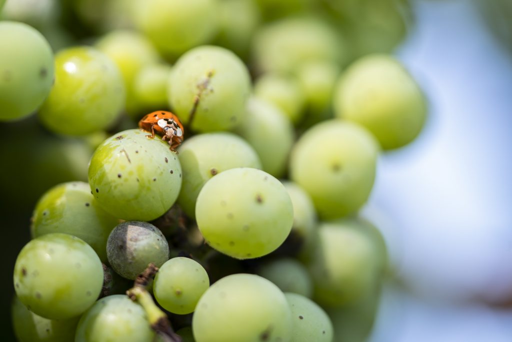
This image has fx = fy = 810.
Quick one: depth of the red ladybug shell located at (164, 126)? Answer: 0.106 m.
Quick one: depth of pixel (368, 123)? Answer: 0.140 m.
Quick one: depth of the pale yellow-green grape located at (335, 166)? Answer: 0.128 m.
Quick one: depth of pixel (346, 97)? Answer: 0.142 m.
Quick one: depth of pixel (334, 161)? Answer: 0.128 m.
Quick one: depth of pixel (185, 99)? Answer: 0.115 m.
